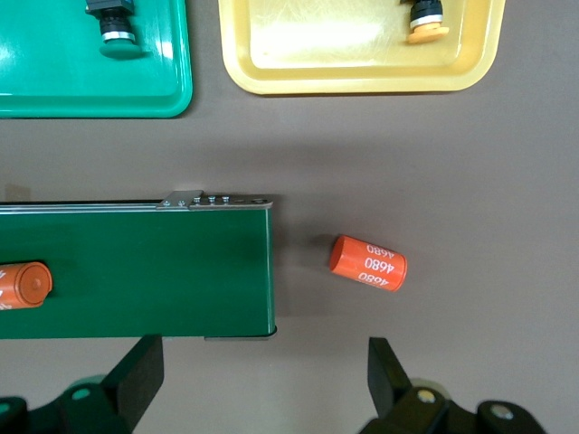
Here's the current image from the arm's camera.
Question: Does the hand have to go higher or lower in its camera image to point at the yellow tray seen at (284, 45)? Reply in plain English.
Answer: To be aimed dead at the yellow tray seen at (284, 45), I should move in my camera view up.

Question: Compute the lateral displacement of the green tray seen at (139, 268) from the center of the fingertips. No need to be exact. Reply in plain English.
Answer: The lateral shift required before the jaws line up with the green tray seen at (139, 268) is 15 cm to the left.

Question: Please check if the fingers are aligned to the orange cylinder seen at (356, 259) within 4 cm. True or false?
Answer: false

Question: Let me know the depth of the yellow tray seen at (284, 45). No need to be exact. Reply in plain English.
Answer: The yellow tray seen at (284, 45) appears at a camera distance of 36 cm.

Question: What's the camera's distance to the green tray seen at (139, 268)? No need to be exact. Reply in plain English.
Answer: Looking through the camera, the green tray seen at (139, 268) is about 37 cm away.

